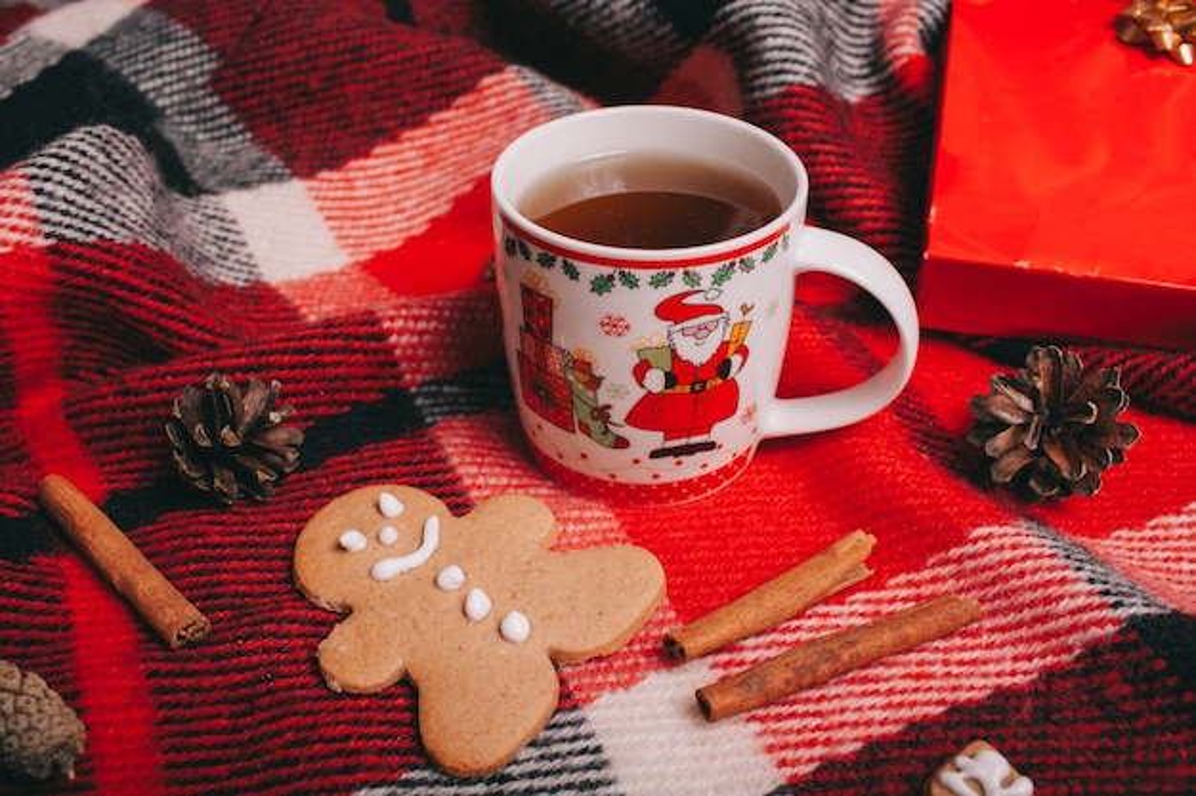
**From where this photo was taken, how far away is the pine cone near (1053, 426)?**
49.1 centimeters.

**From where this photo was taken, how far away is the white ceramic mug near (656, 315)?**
43.7 centimeters.

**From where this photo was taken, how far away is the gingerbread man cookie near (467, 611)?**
44.6 centimeters.

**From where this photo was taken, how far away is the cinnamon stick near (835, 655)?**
43.4 centimeters.

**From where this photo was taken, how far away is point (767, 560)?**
47.6 centimeters.

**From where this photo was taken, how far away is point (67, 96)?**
56.9 centimeters.

